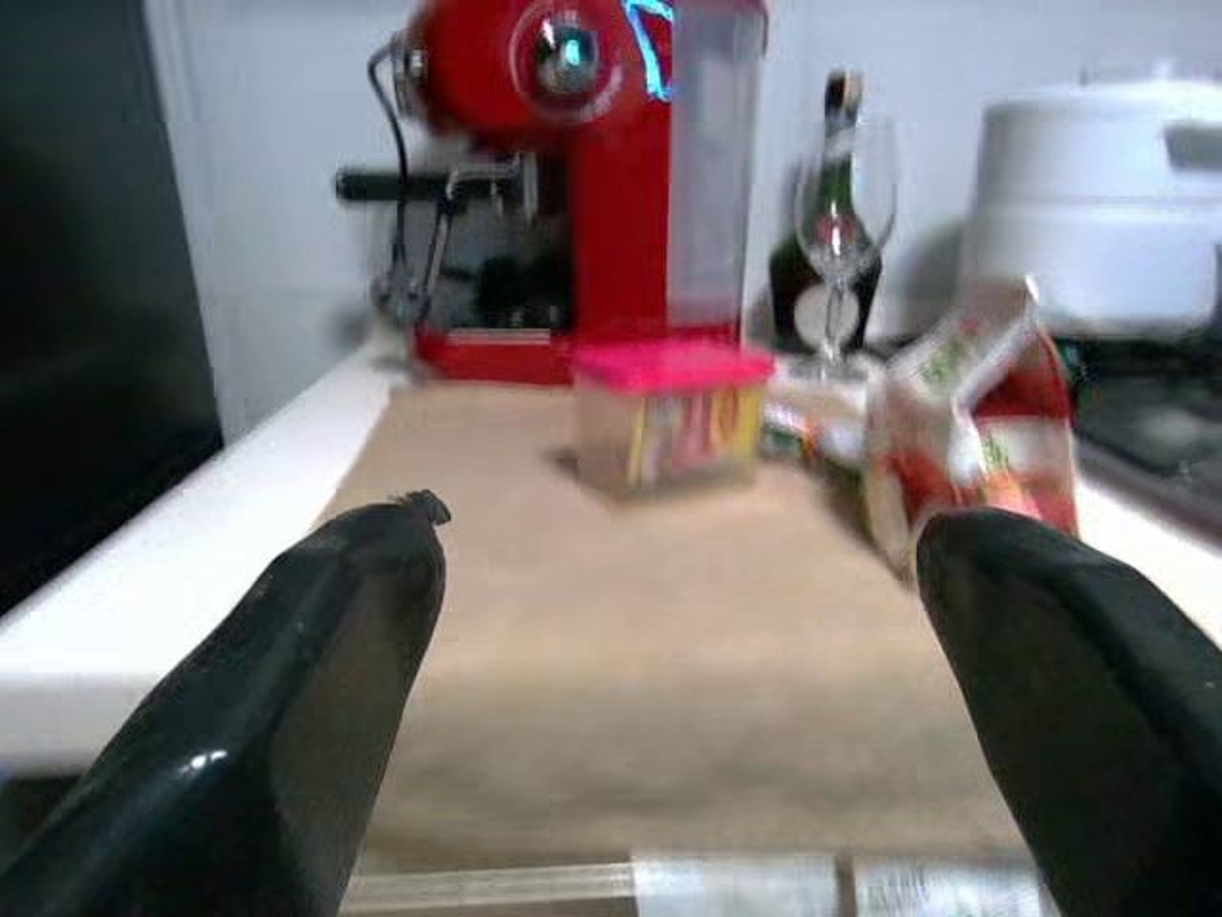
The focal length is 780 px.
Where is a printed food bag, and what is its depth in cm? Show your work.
Location: (969, 411)
Opposite edges: (866, 444), (1068, 396)
Apparent size = sqrt((1068 - 866)^2 + (444 - 396)^2) = 208 px
Actual size: about 7.8 cm
Distance from the camera = focal length * actual size / apparent size = 780 * 7.8 / 208 = 29.2 cm
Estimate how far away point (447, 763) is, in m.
0.250
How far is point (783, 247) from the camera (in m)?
0.676
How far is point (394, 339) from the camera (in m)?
0.739
